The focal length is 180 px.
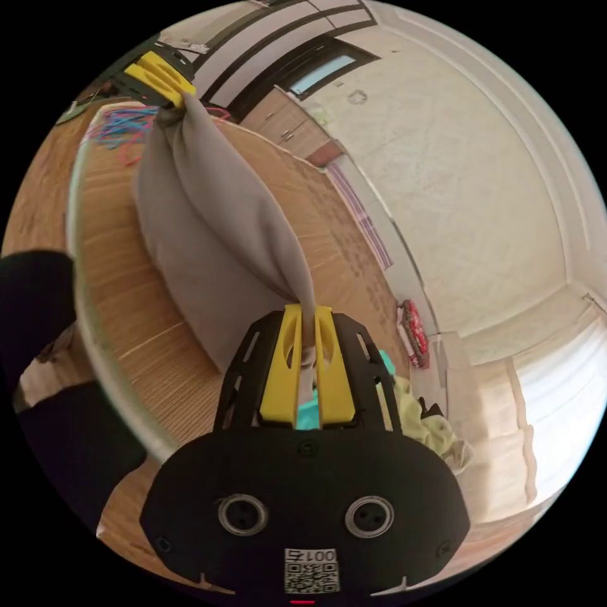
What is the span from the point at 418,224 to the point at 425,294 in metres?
0.758

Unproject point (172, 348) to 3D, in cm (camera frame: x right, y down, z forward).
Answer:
(-20.1, 5.9, 22.2)

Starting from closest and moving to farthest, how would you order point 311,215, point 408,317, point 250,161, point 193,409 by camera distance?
point 193,409, point 250,161, point 311,215, point 408,317

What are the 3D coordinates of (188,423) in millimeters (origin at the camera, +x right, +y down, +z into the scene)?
(-172, 167, 197)

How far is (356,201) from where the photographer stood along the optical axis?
1616mm

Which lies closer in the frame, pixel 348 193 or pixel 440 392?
pixel 440 392

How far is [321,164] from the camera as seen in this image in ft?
5.006

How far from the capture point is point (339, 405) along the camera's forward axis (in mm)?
62

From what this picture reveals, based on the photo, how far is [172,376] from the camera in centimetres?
20.8

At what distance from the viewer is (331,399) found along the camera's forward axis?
0.064 meters

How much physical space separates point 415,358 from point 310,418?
1.554 meters

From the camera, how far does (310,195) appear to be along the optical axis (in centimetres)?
97.9

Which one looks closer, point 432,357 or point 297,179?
point 297,179

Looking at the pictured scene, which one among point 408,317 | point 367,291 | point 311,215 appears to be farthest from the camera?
point 408,317

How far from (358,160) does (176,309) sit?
6.939ft

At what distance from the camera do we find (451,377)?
127.6 cm

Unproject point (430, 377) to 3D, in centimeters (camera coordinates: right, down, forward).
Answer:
(120.5, 65.1, 139.4)

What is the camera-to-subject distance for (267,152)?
0.761 meters

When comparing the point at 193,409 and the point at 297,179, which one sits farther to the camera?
the point at 297,179

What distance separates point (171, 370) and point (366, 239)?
6.257 feet

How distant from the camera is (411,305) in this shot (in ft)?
5.437

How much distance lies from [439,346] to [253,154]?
7.733 ft

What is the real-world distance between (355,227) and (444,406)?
1820 mm
